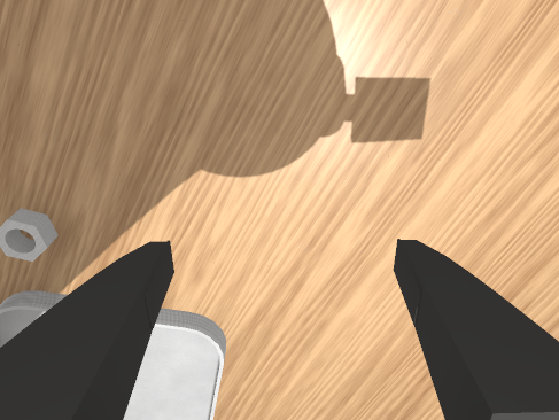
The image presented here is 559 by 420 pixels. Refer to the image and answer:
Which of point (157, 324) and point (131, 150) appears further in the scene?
point (157, 324)

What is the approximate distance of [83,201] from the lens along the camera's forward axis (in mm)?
259

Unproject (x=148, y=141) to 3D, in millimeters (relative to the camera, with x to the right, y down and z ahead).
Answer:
(-72, -38, 240)

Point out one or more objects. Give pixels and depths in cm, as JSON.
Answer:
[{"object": "nut", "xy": [20, 241], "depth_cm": 26.7}]

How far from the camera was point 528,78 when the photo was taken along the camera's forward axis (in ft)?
0.717

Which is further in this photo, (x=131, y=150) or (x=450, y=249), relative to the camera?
(x=450, y=249)

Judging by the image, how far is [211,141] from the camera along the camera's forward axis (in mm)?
239

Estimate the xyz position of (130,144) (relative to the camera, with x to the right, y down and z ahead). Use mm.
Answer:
(-82, -37, 241)

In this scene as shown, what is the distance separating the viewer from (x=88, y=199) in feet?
0.847

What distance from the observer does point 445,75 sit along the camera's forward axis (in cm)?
21.9

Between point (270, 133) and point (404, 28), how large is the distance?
8.8 cm

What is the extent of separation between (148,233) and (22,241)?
74mm

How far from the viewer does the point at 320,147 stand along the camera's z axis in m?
0.240

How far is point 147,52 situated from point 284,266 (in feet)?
0.490

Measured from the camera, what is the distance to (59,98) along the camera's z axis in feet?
0.752

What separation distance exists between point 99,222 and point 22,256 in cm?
4.7

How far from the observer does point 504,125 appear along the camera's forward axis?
231 mm

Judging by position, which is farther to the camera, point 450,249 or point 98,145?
point 450,249
